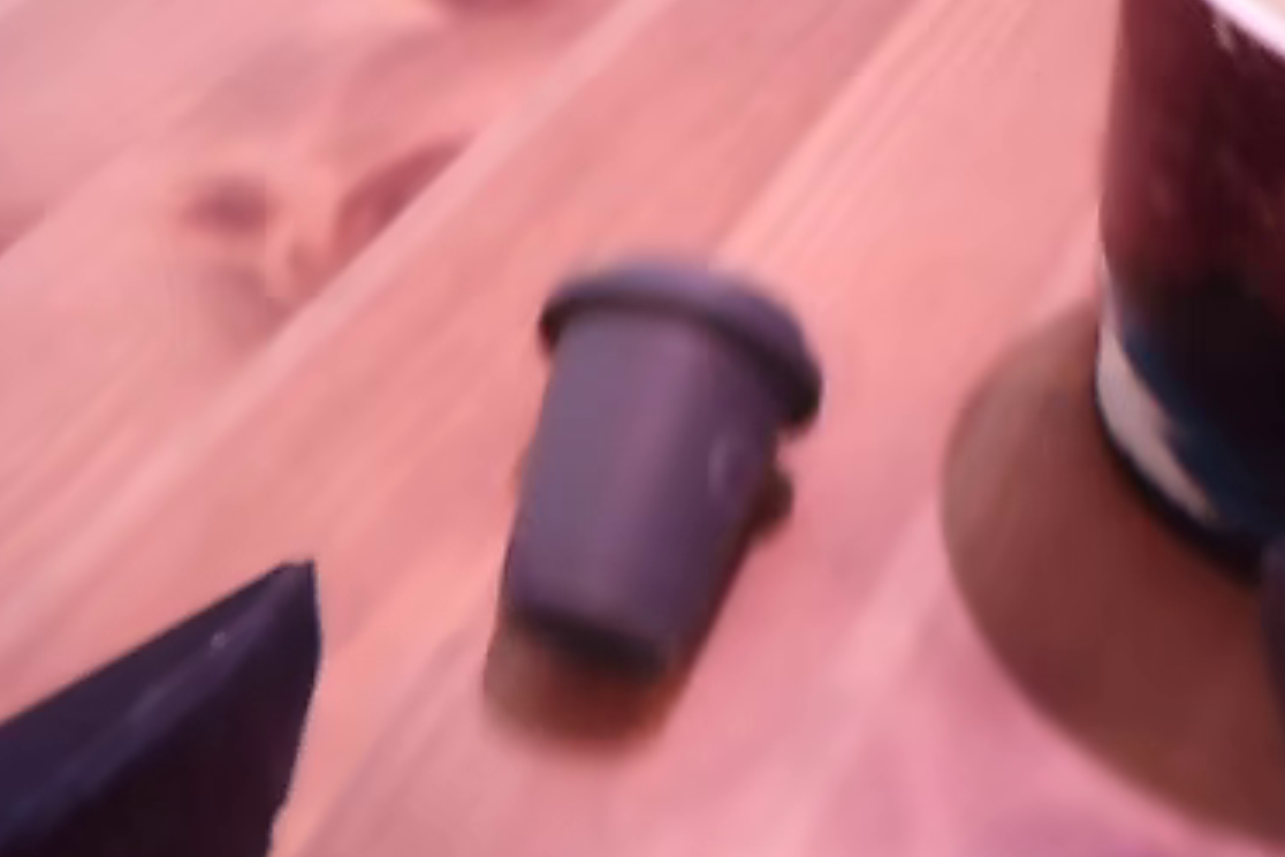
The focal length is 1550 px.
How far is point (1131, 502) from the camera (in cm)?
19.9
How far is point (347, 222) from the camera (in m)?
0.238
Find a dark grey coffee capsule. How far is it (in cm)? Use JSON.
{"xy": [682, 378], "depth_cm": 17.8}
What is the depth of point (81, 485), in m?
0.203
